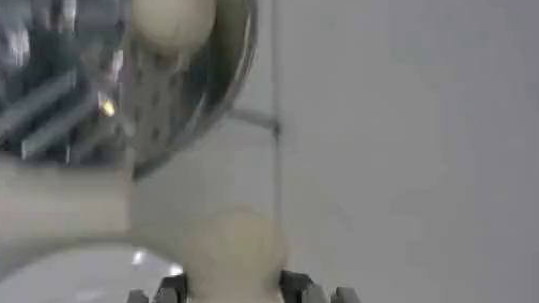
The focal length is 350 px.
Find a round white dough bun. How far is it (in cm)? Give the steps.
Location: (172, 20)
Edges: (133, 25), (213, 25)
Size in pixels = 213 - 133 = 80 px
True size ~ 7.0 cm
Depth = focal length * true size / size in pixels = 350 * 7.0 / 80 = 30.6 cm
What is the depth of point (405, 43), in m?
0.732
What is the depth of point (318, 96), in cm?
60.2
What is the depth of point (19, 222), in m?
0.203
